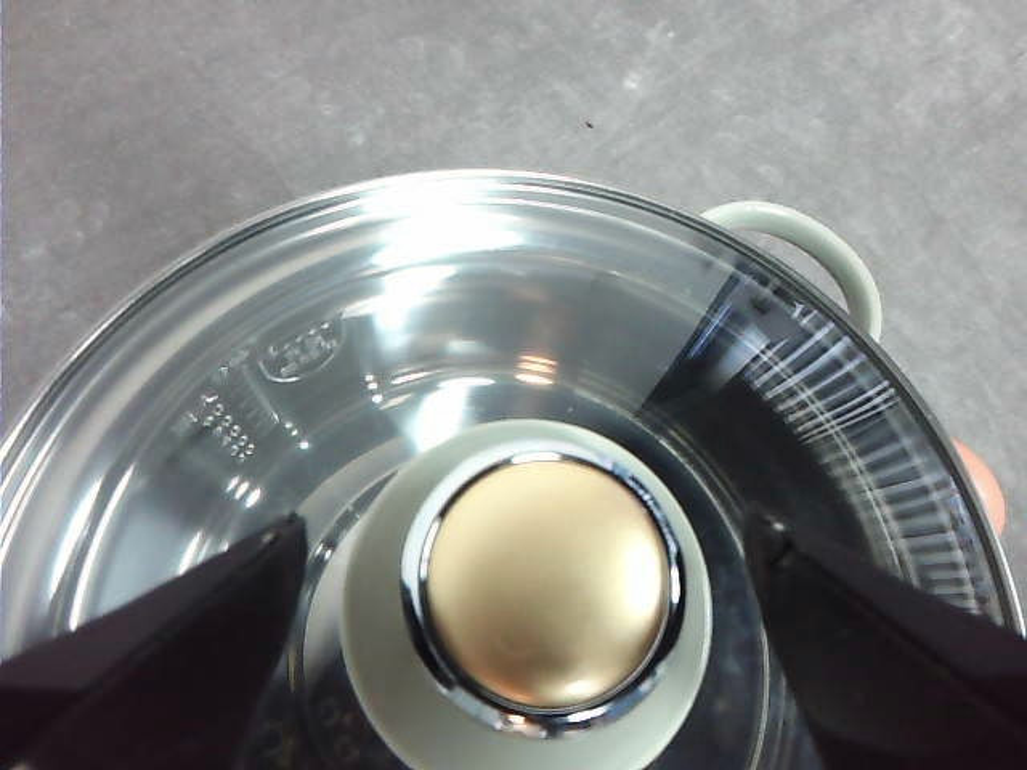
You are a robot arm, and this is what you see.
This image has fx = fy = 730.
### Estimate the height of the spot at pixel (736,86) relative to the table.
0.0 cm

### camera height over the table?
31.2 cm

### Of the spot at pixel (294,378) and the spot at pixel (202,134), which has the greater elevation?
The spot at pixel (294,378)

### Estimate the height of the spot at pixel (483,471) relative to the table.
19.0 cm

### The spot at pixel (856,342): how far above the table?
13.4 cm

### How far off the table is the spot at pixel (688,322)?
11.7 cm

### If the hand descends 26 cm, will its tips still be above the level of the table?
Nope

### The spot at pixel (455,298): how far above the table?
11.7 cm

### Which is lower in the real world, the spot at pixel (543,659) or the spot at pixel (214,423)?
The spot at pixel (214,423)

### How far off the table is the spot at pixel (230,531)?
9.5 cm

